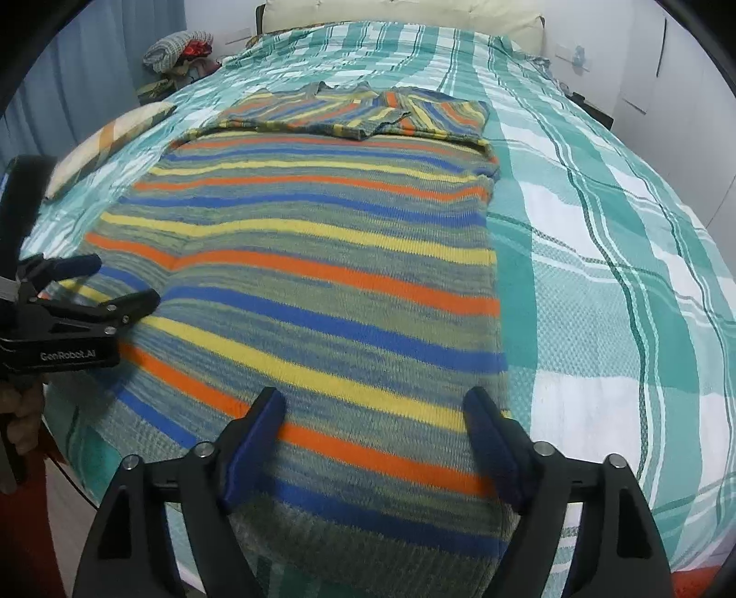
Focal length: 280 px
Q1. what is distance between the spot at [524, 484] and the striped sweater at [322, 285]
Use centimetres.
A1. Around 11.2 centimetres

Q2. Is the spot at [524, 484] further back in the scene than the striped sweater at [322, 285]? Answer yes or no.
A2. No

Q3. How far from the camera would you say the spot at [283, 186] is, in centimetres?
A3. Around 17.6 centimetres

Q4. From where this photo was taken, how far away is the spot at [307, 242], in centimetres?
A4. Around 14.4 centimetres

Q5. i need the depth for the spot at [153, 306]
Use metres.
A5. Around 0.124 metres

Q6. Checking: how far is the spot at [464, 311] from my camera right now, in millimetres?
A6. Around 122 millimetres

